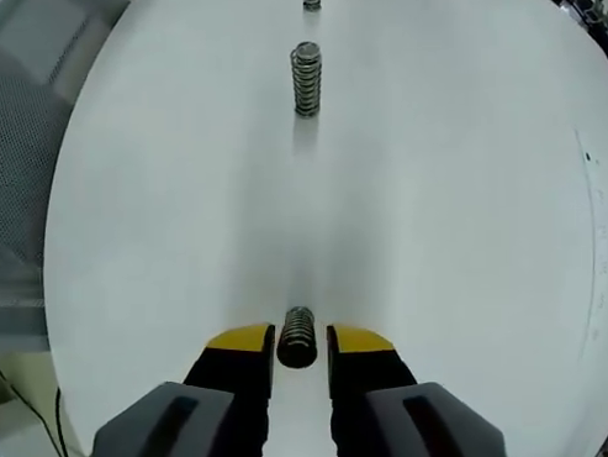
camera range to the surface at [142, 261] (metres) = 0.150
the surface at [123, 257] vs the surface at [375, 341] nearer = surface at [375, 341]
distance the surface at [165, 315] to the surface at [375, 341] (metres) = 0.130
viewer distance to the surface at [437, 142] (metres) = 0.160
